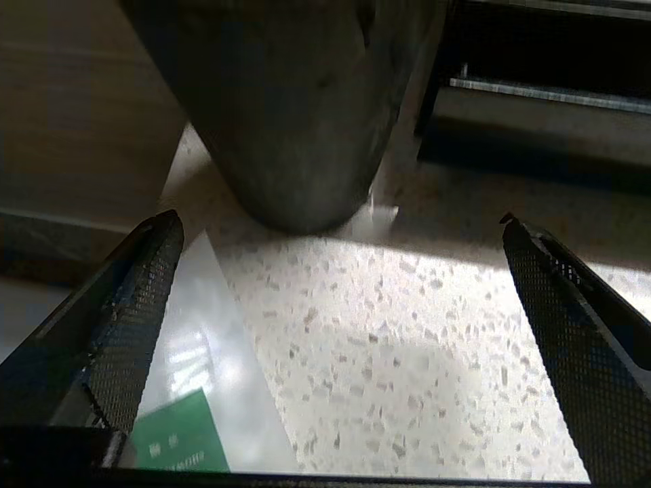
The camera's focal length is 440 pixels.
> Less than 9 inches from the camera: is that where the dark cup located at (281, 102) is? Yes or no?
yes
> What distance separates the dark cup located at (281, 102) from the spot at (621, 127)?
It comes to 4.3 inches.
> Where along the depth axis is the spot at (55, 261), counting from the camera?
17.5 inches.
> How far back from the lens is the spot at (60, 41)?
Looks like 8.3 inches.
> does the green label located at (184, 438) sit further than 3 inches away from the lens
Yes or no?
yes
